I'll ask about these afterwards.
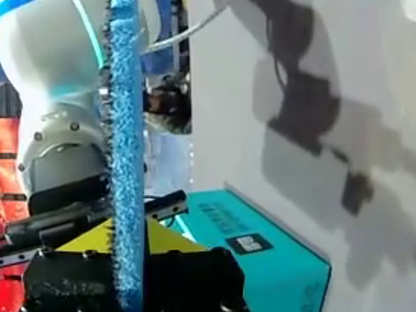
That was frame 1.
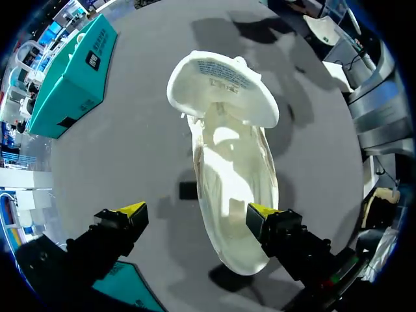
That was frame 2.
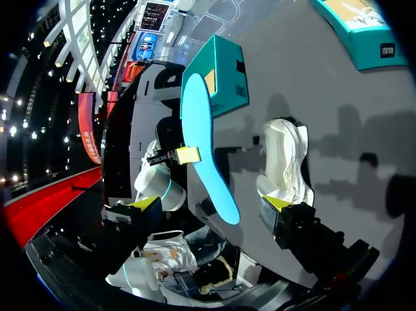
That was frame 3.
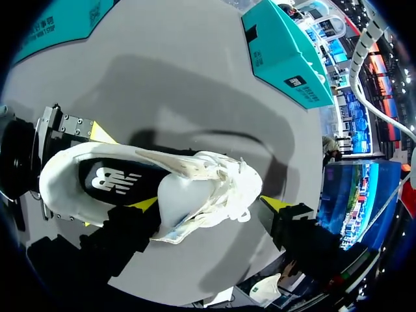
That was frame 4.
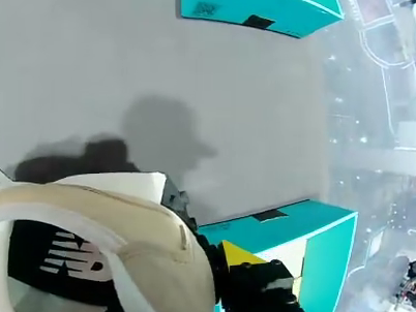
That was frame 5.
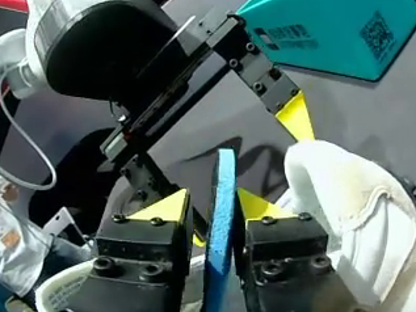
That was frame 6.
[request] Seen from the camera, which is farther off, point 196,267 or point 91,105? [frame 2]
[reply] point 91,105
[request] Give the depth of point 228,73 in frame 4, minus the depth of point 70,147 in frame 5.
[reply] -1.7 inches
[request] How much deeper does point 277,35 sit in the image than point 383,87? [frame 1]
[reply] 6.8 inches
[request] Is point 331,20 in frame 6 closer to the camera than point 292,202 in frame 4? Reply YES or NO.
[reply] YES
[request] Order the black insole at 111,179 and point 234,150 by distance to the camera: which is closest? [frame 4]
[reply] the black insole at 111,179
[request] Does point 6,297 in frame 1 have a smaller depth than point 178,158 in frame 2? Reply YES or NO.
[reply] NO
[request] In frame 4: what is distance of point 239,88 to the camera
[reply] 10.9 inches
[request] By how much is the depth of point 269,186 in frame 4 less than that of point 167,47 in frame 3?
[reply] 173.5 inches
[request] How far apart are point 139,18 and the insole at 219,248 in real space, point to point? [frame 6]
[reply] 4.7 inches
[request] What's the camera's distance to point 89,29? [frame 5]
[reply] 11.8 inches
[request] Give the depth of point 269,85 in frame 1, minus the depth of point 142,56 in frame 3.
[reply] -175.7 inches
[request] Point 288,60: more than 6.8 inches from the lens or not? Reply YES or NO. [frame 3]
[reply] YES
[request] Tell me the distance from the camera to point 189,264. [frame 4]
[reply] 7.9 inches
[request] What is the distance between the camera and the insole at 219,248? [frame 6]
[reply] 3.6 inches
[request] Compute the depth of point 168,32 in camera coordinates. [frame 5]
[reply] 13.8 inches
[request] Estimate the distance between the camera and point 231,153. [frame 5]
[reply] 15.9 inches
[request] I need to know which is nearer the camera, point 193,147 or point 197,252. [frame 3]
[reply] point 193,147
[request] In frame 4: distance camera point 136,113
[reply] 6.9 inches
